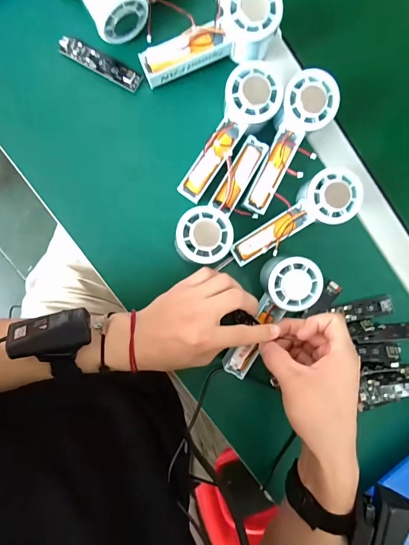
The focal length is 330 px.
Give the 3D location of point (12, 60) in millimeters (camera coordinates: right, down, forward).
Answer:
(-208, -230, 357)

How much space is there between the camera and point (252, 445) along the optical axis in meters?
0.415

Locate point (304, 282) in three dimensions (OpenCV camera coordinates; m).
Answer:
(0.106, 0.011, 0.347)

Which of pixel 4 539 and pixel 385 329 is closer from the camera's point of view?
pixel 4 539

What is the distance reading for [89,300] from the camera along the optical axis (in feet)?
1.806

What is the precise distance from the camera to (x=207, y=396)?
0.389 m

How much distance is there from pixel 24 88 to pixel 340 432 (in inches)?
18.28

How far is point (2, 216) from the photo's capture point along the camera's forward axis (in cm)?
110.2

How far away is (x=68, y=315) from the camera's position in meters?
0.294

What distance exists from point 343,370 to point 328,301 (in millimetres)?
134

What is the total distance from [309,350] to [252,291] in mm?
95

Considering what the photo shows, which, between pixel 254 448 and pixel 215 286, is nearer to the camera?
pixel 215 286

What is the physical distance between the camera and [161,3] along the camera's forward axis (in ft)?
1.199

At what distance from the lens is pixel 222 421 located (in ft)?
1.318

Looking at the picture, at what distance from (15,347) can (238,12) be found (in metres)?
0.381

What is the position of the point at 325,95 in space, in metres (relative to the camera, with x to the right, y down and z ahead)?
(0.125, -0.182, 0.339)

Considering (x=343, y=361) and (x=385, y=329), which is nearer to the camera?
(x=343, y=361)

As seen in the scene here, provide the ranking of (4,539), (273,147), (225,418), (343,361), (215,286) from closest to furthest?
(4,539), (343,361), (215,286), (273,147), (225,418)

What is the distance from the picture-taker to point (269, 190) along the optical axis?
36.4 cm

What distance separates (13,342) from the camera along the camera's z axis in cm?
28.5

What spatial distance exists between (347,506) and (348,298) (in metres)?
0.224

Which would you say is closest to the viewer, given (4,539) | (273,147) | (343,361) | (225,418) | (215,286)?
(4,539)

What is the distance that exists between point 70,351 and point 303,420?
215 millimetres
